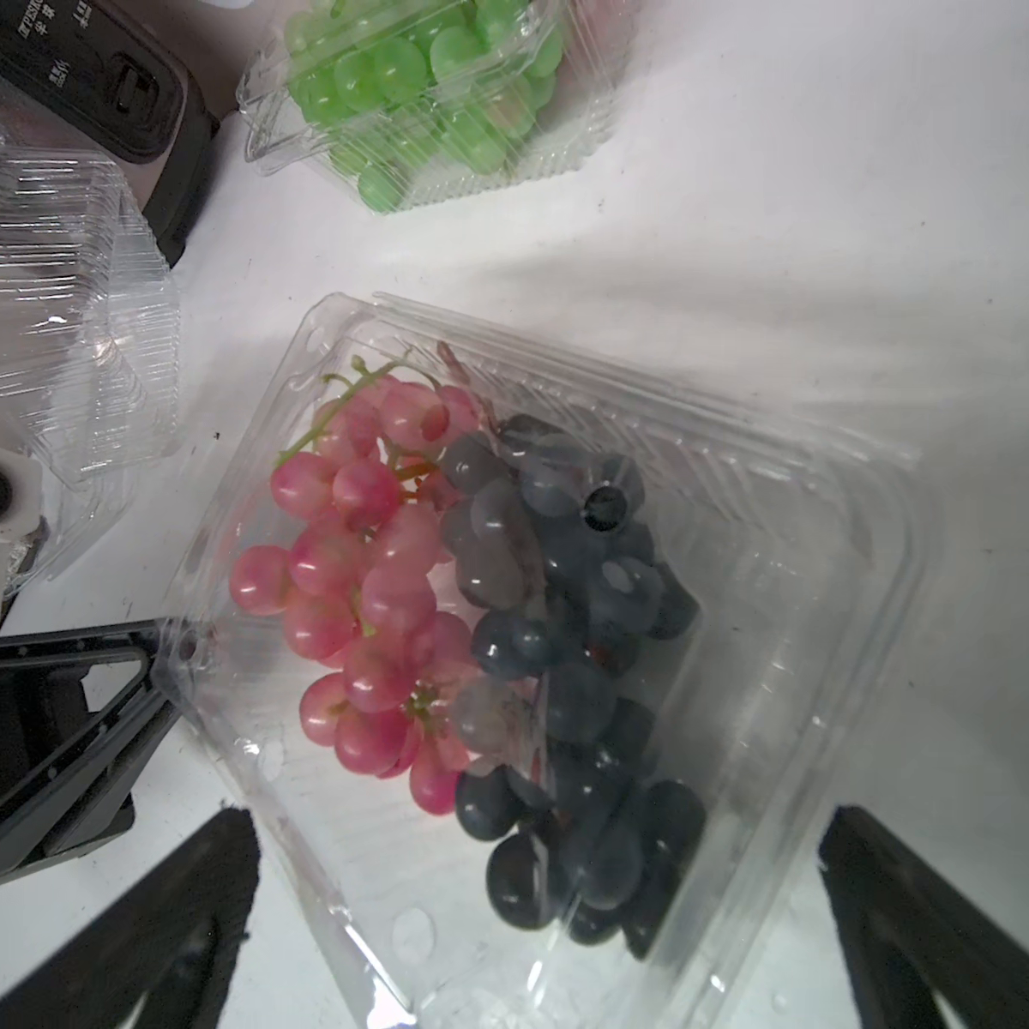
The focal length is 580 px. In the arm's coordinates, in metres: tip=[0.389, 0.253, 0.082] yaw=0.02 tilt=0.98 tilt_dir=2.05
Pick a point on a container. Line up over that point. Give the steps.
Container: pixel (427, 116)
Spot straight below the gripper: (688, 810)
Gap right in the image: about -0.059 m
Gap up in the image: about 0.213 m
Image right, in the arm's axes = (cos(yaw), sin(yaw)) = (cos(0.02), sin(0.02)) = (1.000, 0.020)
Image up, in the arm's axes = (-sin(yaw), cos(yaw)) = (-0.020, 1.000)
Move = gap right * image right + gap up * image up = -0.059 * (1.000, 0.020) + 0.213 * (-0.020, 1.000) = (-0.063, 0.212) m
Target = tip + move = (0.389, 0.253) + (-0.063, 0.212) = (0.326, 0.465) m
Distance to move = sqrt((-0.063)^2 + 0.212^2) = 0.221 m
Already lined up (within 0.02 m)? 0.221 >= 0.02, so no
